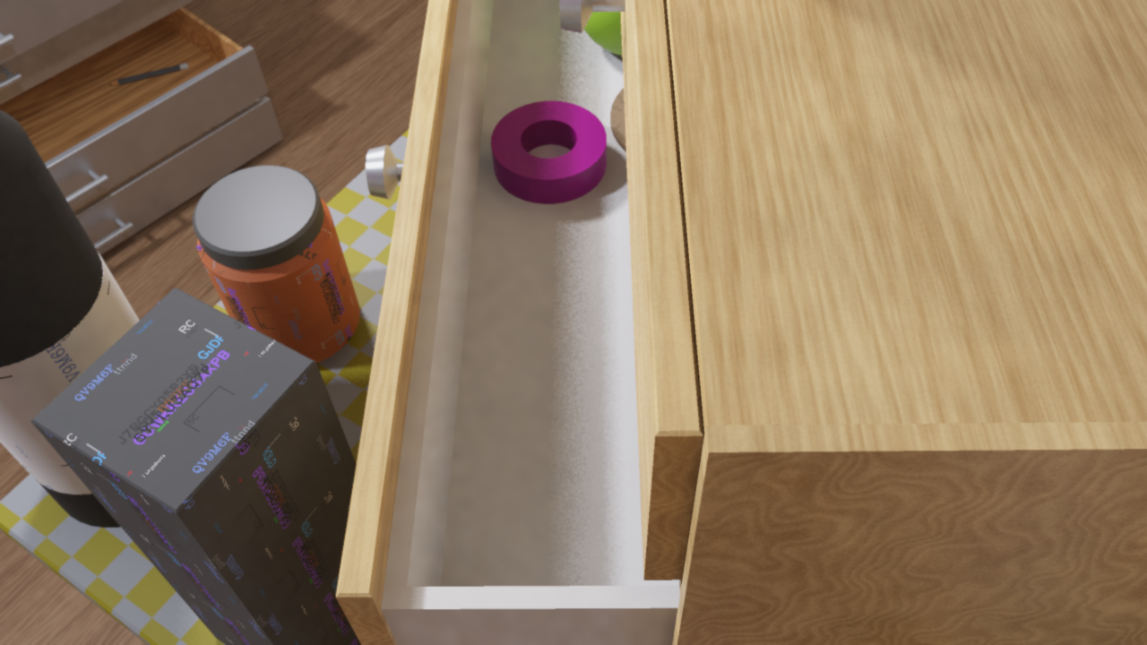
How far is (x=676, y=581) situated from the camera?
1.379 feet

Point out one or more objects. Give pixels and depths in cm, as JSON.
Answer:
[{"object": "jar", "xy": [278, 259], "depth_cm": 55.1}]

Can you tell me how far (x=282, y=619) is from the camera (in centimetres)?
42.5

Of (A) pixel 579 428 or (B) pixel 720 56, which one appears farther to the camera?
(A) pixel 579 428

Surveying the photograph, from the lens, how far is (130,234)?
1641 mm

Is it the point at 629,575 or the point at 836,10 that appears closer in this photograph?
the point at 836,10

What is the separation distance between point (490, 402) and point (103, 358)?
17.5 cm

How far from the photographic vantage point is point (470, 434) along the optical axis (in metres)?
0.467

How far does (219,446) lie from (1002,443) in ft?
0.818

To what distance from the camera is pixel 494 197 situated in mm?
562

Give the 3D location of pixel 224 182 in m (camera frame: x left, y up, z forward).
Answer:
(0.202, 0.081, 0.576)

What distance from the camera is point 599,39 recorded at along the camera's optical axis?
0.612 m

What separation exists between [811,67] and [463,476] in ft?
0.785

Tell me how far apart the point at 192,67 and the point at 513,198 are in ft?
4.554

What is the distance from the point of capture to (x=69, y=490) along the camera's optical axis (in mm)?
529

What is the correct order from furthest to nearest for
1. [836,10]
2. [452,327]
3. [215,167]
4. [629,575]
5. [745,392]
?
[215,167] → [452,327] → [629,575] → [836,10] → [745,392]

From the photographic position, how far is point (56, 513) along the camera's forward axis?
0.570 meters

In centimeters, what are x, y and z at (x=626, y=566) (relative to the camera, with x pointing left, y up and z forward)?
(-2.3, -10.4, 42.5)
